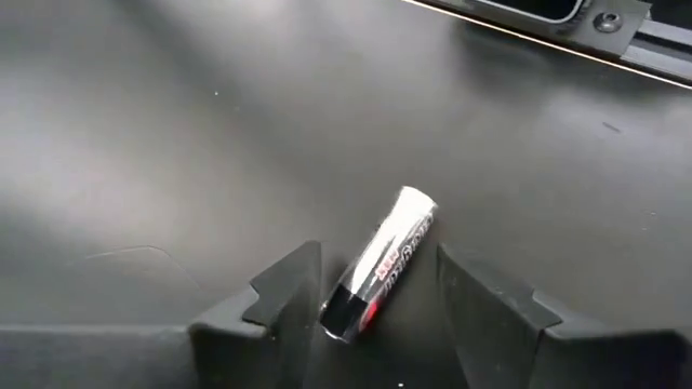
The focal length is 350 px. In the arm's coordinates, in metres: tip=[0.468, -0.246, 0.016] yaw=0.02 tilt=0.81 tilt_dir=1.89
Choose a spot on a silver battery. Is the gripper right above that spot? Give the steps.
Silver battery: pixel (385, 263)
Spot straight below the gripper: (381, 259)
Error right in the image ≈ 0.003 m
Error up in the image ≈ -0.003 m
Image right, in the arm's axes = (cos(yaw), sin(yaw)) = (cos(0.02), sin(0.02)) = (1.000, 0.020)
Image up, in the arm's axes = (-sin(yaw), cos(yaw)) = (-0.020, 1.000)
Move = error right × image right + error up × image up = 0.003 × (1.000, 0.020) + (-0.003) × (-0.020, 1.000) = (0.003, -0.003) m
Goal = tip + move = (0.468, -0.246) + (0.003, -0.003) = (0.471, -0.249) m
Length of the move = √(0.003² + (-0.003)²) = 0.004 m
Lined up (within 0.02 m)? 0.004 < 0.02, so yes
